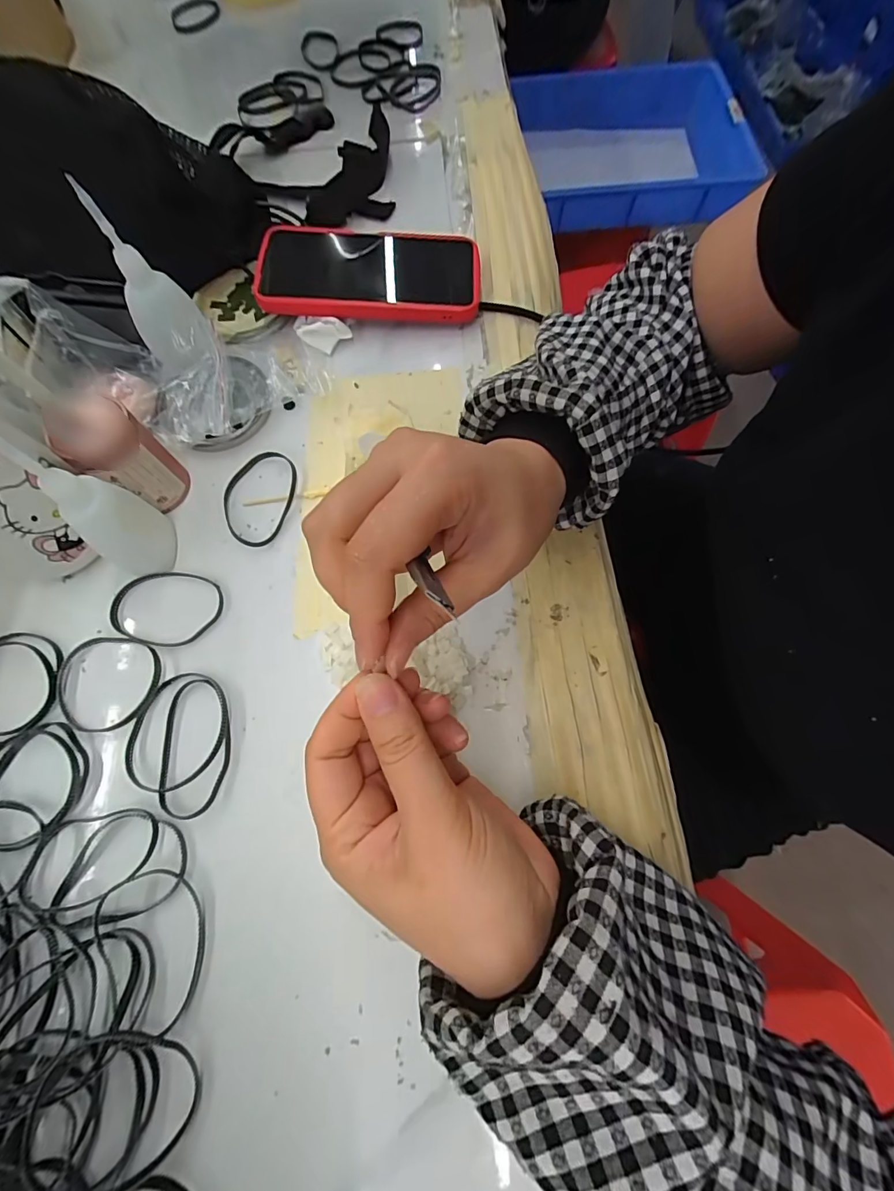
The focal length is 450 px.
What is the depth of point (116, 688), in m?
0.262
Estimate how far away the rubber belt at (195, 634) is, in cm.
27.8
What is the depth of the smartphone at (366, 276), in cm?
35.0
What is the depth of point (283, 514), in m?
0.302
